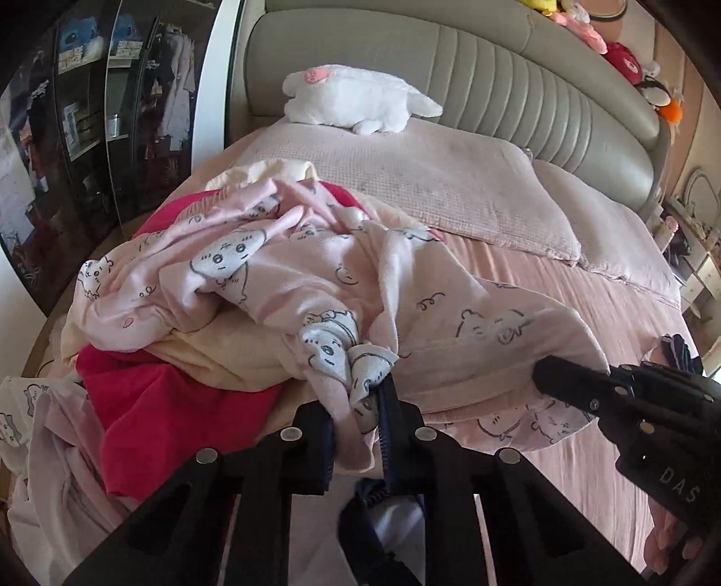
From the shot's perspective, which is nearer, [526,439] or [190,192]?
[526,439]

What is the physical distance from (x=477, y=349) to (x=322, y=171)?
0.345 m

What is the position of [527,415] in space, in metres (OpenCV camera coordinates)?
(0.085, 0.054, 0.113)

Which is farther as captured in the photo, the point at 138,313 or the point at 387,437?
the point at 138,313

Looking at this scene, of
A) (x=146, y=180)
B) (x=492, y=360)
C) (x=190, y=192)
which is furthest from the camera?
(x=146, y=180)

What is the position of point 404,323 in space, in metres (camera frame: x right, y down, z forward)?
(0.023, 0.008, 0.130)

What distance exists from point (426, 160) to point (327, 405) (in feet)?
1.550

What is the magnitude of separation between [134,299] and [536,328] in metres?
0.211

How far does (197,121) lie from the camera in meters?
0.974

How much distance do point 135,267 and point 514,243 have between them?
477mm

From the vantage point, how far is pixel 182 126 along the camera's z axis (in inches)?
36.51

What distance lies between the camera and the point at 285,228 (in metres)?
0.136

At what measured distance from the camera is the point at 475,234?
1.285 feet

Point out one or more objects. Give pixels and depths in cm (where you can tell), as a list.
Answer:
- pink bed sheet [608, 324]
- red garment [171, 405]
- white plush toy [360, 98]: 41.2 cm
- pink pillow [427, 180]: 39.5 cm
- padded headboard [496, 68]

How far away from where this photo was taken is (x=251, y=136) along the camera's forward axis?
0.549 m

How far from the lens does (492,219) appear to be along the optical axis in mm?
389

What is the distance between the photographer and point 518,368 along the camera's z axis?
11.3 cm

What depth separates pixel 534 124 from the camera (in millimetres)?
510
